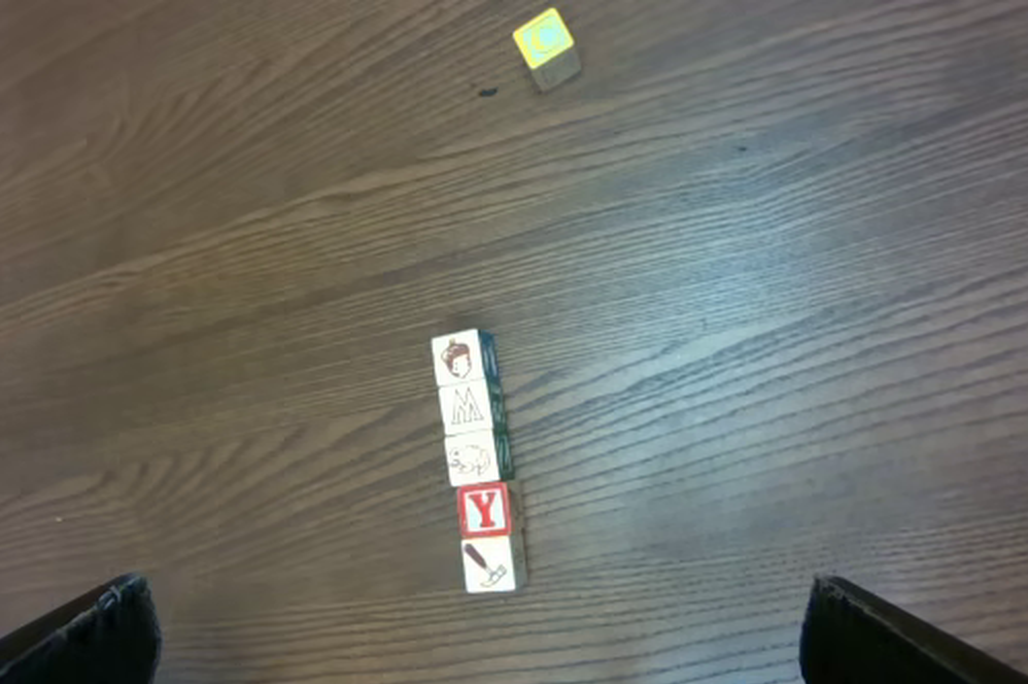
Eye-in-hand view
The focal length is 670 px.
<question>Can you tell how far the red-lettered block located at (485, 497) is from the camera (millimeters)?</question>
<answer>386</answer>
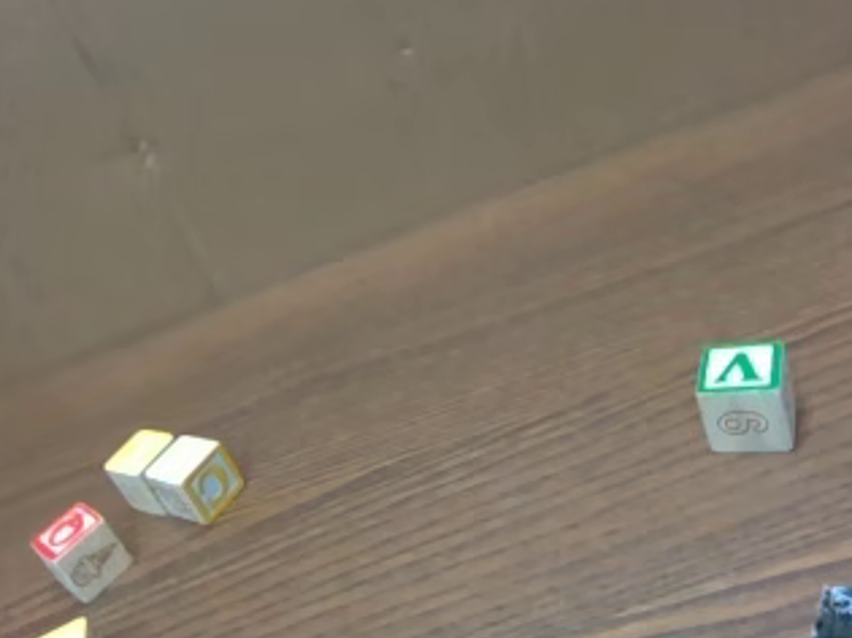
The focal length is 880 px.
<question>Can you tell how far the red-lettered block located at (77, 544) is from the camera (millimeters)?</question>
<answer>411</answer>
